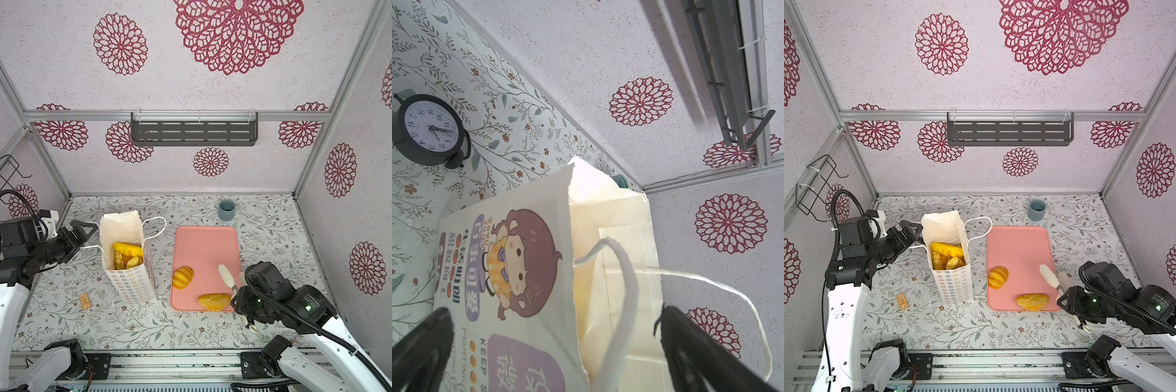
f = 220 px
In the gripper's camera frame, the direction toward the black alarm clock @ (426,131) is up.
The lateral offset of the black alarm clock @ (426,131) from the gripper fingertips is 7 in to the left.
Ignoring sideways offset, the black alarm clock @ (426,131) is ahead of the fingertips along the gripper's pointing direction by 10 in.
